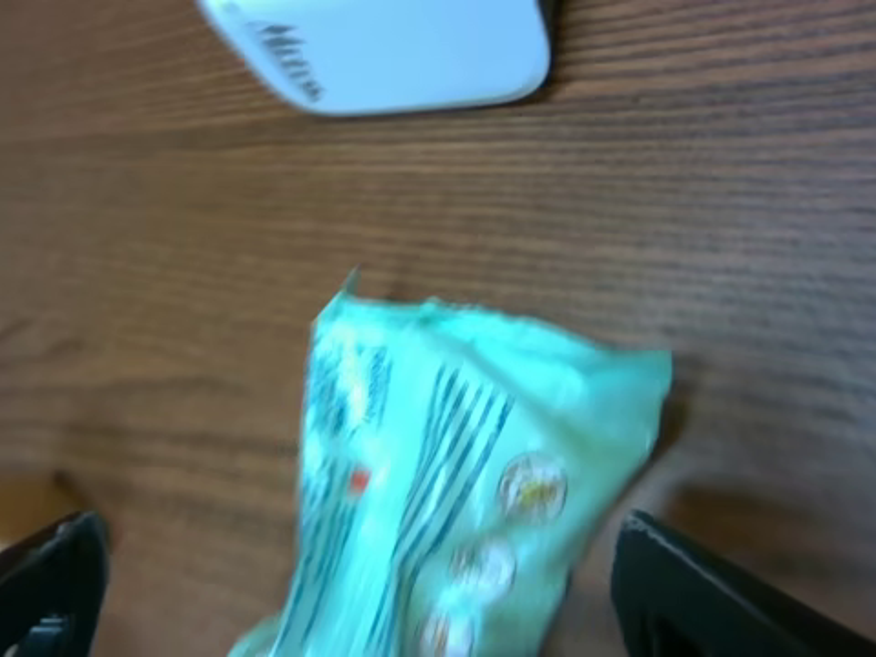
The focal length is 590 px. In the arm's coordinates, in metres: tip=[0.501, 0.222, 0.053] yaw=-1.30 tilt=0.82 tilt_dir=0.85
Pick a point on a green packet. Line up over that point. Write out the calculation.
Green packet: at (480, 426)
Going straight down, the gripper lands at: (430, 526)
Error right in the image ≈ 0.011 m
Error up in the image ≈ 0.020 m
Image right, in the arm's axes = (cos(yaw), sin(yaw)) = (cos(-1.30), sin(-1.30)) = (0.267, -0.964)
Image up, in the arm's axes = (-sin(yaw), cos(yaw)) = (0.964, 0.267)
Move = error right × image right + error up × image up = 0.011 × (0.267, -0.964) + 0.020 × (0.964, 0.267) = (0.022, -0.005) m
New position = tip + move = (0.501, 0.222) + (0.022, -0.005) = (0.523, 0.217) m
Distance to move = √(0.022² + (-0.005)²) = 0.023 m
Lined up before moving (within 0.02 m)? 0.023 ≥ 0.02, so no
